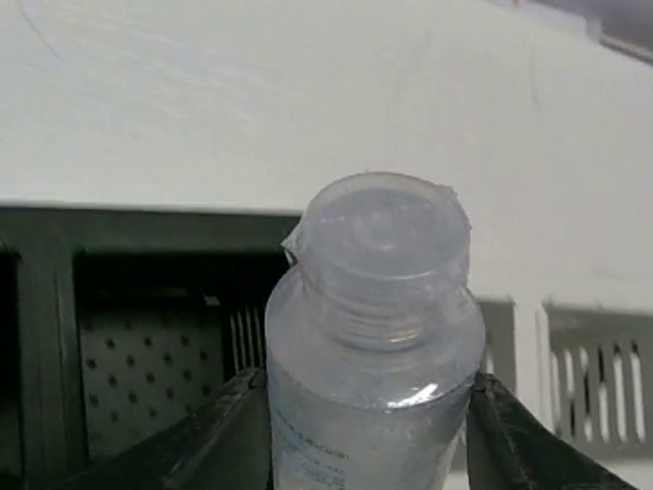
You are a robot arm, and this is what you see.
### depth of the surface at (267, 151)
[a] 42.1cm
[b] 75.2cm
a

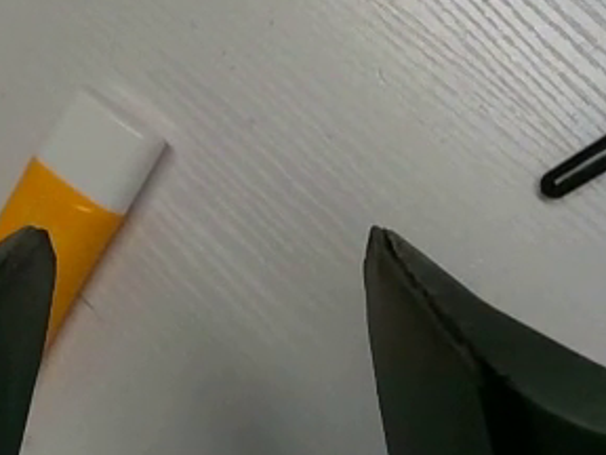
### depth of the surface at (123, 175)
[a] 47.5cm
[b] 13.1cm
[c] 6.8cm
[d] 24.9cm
d

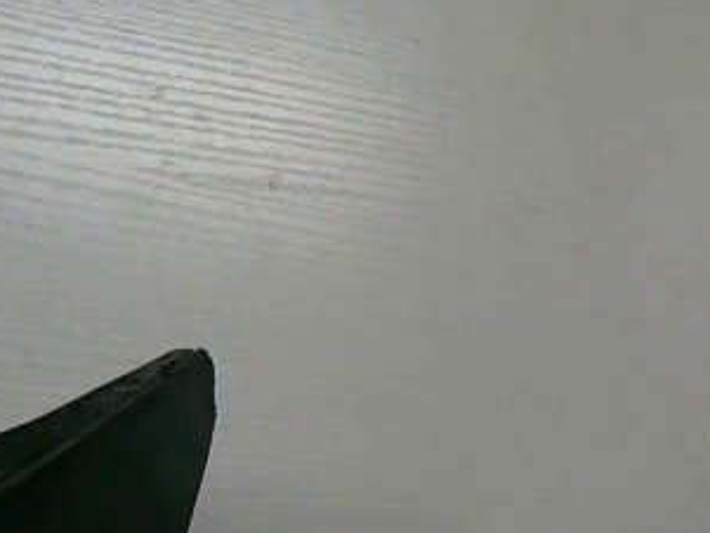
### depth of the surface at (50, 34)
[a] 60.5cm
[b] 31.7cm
b

